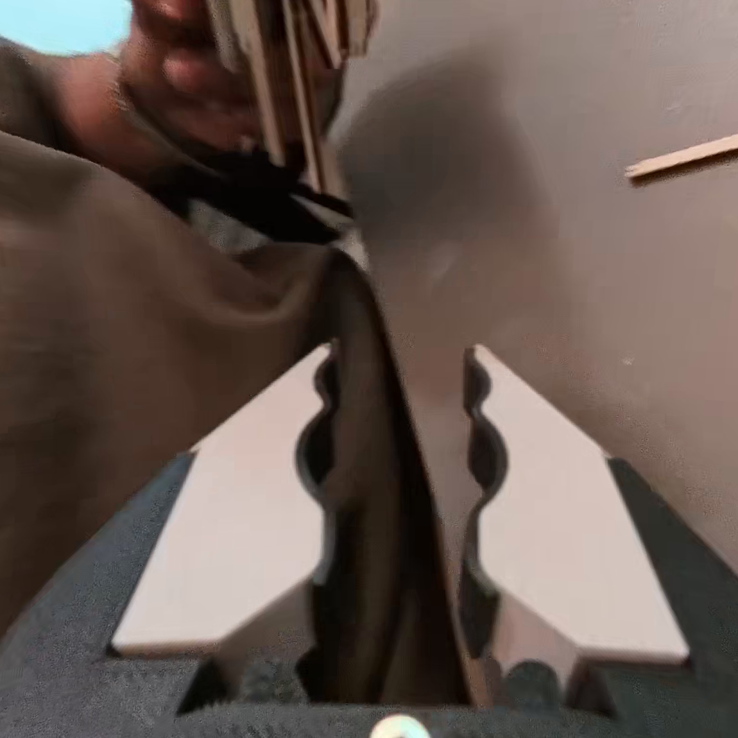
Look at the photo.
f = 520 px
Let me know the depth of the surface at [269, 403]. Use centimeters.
10.8
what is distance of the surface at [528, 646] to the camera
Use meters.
0.064
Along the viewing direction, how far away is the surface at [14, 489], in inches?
7.8
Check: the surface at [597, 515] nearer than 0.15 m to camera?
Yes.
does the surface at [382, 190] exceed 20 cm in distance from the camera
Yes.
